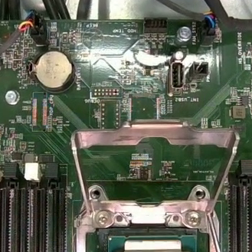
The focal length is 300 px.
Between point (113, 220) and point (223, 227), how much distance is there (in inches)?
2.30

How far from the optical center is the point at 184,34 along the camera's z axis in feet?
0.557

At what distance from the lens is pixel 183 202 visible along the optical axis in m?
0.156

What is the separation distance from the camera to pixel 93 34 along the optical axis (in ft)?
0.565

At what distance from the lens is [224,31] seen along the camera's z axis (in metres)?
0.171

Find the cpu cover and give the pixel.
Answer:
(153, 135)

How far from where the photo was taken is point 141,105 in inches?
6.57

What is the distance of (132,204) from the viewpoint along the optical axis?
15.5 cm

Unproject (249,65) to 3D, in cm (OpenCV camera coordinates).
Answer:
(6.8, -3.3, 16.8)

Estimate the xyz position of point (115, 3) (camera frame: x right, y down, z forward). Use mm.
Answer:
(-6, -74, 190)

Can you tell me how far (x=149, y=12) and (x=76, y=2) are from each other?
4.6 centimetres

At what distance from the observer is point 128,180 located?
16.2 cm

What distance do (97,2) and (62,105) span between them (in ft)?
0.231

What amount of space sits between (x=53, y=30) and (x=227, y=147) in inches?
4.53

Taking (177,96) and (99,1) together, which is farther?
(99,1)

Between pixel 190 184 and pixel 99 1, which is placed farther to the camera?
pixel 99 1

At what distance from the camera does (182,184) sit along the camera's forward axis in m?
0.161

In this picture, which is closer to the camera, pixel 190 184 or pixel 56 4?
pixel 190 184
